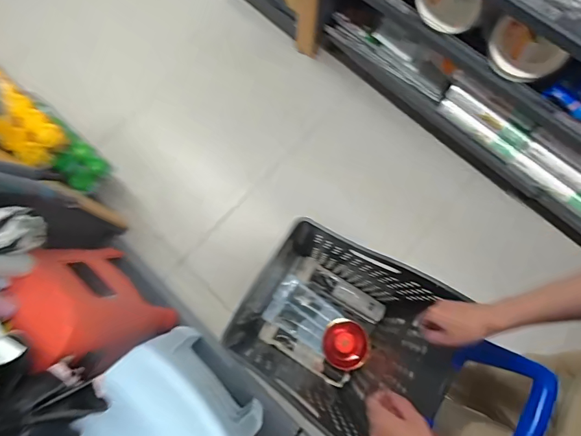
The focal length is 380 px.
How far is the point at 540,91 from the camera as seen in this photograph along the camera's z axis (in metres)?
1.136

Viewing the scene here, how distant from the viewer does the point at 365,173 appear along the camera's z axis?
5.494 feet

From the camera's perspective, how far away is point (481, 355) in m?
0.708

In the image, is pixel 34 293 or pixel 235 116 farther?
pixel 235 116

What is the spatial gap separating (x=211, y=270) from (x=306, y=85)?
0.888 meters

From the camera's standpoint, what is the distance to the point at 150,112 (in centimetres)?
162.9

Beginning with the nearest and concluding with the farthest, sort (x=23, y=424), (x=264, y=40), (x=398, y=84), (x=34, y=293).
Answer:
(x=23, y=424)
(x=34, y=293)
(x=398, y=84)
(x=264, y=40)

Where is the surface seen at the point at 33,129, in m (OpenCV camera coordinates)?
(-0.718, -0.246, 1.040)

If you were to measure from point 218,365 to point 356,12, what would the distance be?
1.331m

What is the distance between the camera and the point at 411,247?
1.719 metres

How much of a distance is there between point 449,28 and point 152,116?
1.184 meters

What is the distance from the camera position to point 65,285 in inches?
35.07

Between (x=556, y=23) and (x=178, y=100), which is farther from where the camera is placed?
(x=178, y=100)

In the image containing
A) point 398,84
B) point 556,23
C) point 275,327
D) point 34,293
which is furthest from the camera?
point 398,84

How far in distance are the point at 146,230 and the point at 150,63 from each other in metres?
0.737

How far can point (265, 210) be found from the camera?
1647mm

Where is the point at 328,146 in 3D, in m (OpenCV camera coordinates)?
(0.165, -0.314, 1.660)

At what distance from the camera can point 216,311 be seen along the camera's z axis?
1401mm

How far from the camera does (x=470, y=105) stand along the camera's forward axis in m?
1.358

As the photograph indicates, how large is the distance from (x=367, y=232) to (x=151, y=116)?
1082mm

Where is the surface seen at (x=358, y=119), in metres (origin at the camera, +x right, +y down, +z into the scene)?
(0.290, -0.423, 1.638)

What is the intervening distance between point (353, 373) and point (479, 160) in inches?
35.57

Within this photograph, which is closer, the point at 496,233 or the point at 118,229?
the point at 118,229
